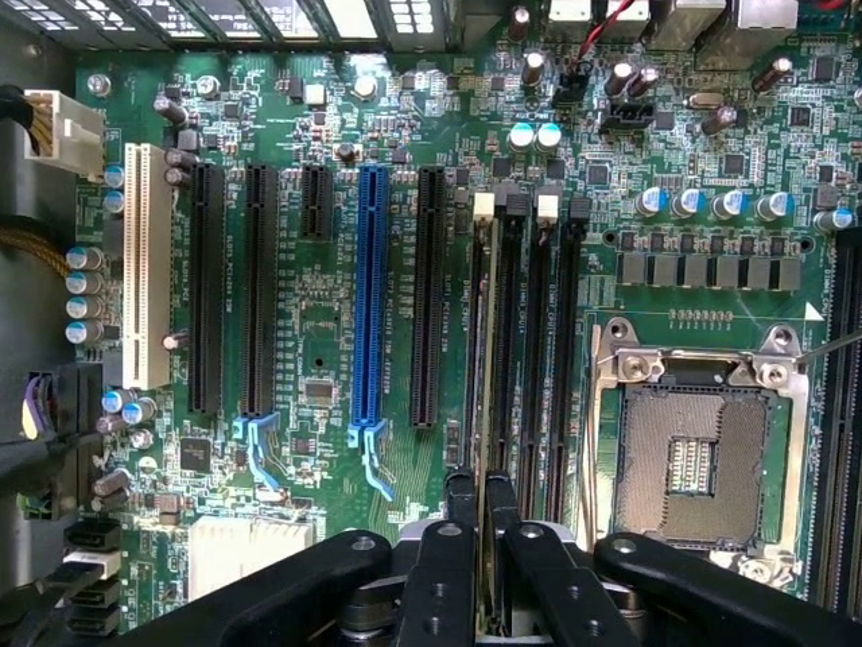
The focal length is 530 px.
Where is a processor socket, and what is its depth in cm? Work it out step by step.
Location: (699, 467)
Edge pixels: (618, 460), (760, 472)
Size in pixels = √((760 − 618)² + (472 − 460)²) = 143 px
Physical size ≈ 4.9 cm
Distance = focal length × physical size / size in pixels = 530 × 4.9 / 143 = 18.2 cm
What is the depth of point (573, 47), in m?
0.183
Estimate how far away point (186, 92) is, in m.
0.193
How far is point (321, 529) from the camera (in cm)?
20.0
